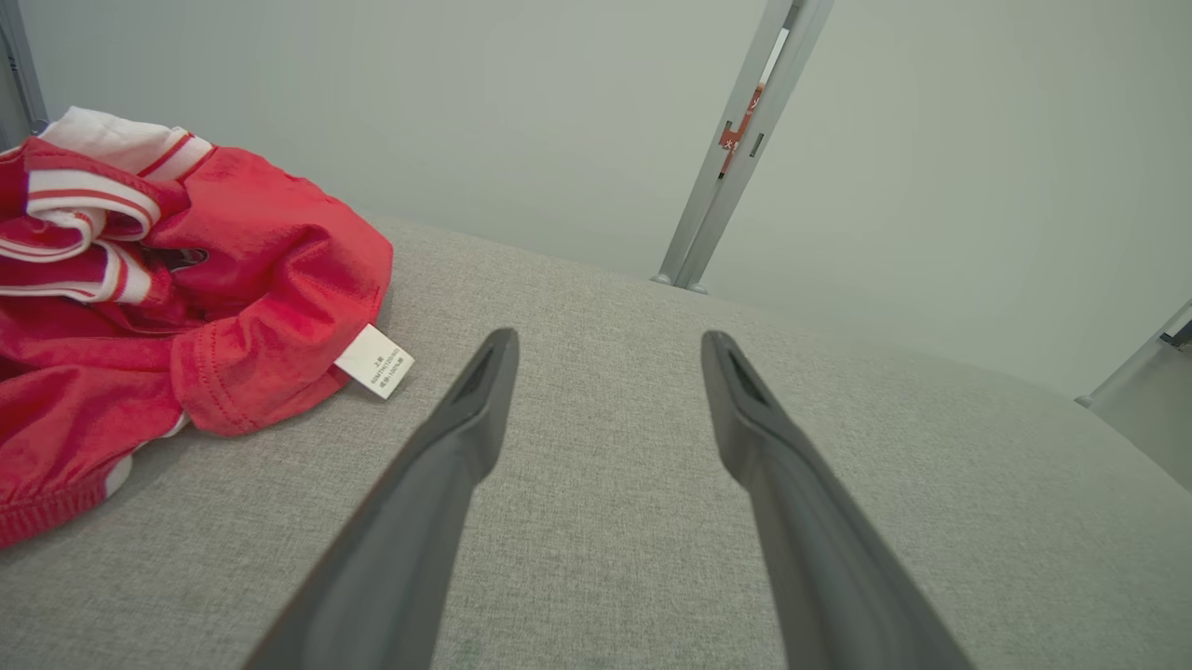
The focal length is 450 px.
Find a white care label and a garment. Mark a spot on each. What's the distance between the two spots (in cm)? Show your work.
White care label: at (374, 359), depth ≈ 23.3 cm
Garment: at (196, 273), depth ≈ 21.3 cm
Difference across the image ≈ 8.9 cm
Depth difference = 23.3 - 21.3 = 2.0 cm
Total distance = √(difference across the image² + depth difference²) = √(8.9² + 2.0²) = 9.1 cm
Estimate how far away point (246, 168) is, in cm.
26.2
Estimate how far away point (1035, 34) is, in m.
0.58
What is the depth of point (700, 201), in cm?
71.1
